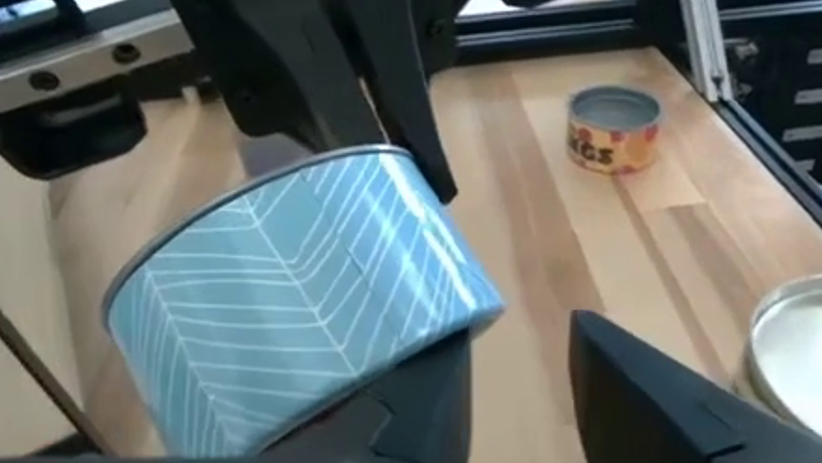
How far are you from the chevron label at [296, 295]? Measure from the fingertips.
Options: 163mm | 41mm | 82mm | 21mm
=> 41mm
